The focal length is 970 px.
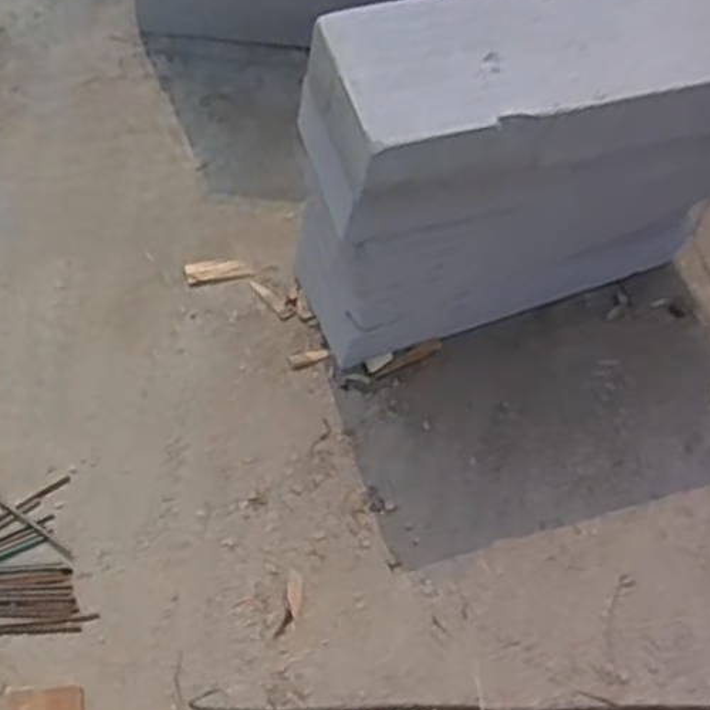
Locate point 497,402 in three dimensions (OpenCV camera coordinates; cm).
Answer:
(21.7, 7.9, 154.1)

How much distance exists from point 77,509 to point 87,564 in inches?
3.42

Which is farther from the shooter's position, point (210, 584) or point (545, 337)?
point (545, 337)

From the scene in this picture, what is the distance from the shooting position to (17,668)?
1.26 metres

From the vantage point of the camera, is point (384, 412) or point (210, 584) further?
point (384, 412)

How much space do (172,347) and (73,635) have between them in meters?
0.48

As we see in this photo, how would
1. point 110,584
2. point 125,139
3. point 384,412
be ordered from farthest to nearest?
1. point 125,139
2. point 384,412
3. point 110,584

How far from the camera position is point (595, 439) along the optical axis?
1.54 metres

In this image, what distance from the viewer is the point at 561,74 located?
3.905ft

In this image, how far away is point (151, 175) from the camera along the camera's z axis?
1678 millimetres

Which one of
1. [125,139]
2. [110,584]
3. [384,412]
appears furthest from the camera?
[125,139]

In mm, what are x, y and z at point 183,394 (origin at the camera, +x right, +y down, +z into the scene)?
(-266, 62, 1487)

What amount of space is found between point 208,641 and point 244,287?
0.57 m

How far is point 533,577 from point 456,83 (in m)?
0.70

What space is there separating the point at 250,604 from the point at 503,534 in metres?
0.39

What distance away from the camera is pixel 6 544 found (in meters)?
1.34

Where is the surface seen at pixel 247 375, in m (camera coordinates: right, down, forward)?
(-0.170, 0.035, 1.514)

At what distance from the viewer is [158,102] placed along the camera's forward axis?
174.8cm

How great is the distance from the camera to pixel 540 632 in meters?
1.39

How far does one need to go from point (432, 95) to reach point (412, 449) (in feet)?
1.82

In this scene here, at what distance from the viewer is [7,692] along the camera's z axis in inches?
48.94

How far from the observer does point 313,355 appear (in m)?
1.54

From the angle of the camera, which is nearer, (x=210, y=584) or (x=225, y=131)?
(x=210, y=584)
